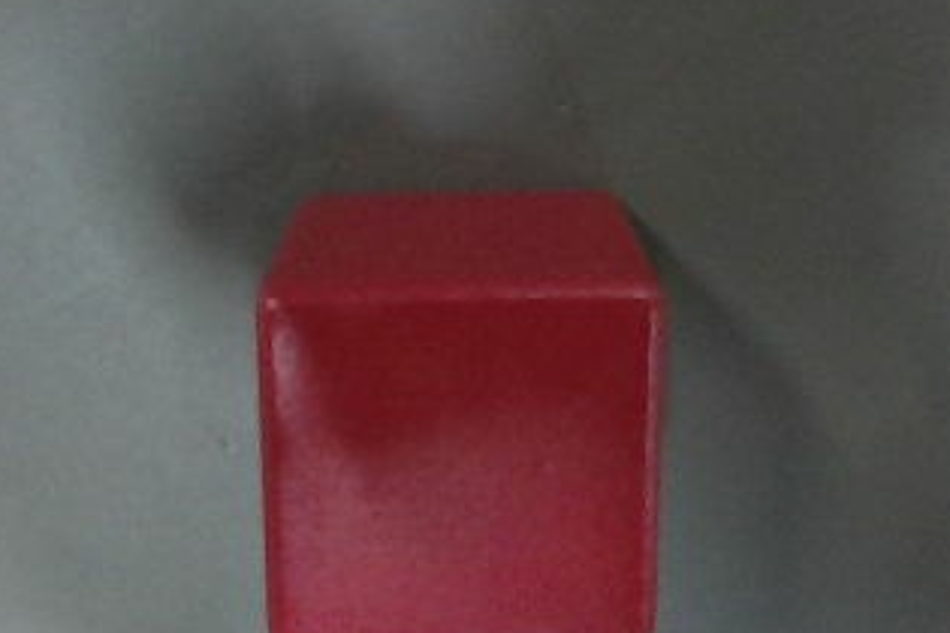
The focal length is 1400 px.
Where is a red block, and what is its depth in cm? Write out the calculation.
Location: (459, 348)
Endpoints: (263, 420), (658, 420)
Apparent size = 658 - 263 = 395 px
Actual size ≈ 4.7 cm
Distance from the camera = focal length * actual size / apparent size = 1400 * 4.7 / 395 = 16.7 cm
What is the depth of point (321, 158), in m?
0.21
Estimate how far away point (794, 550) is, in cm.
22.8
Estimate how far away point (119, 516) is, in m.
0.22
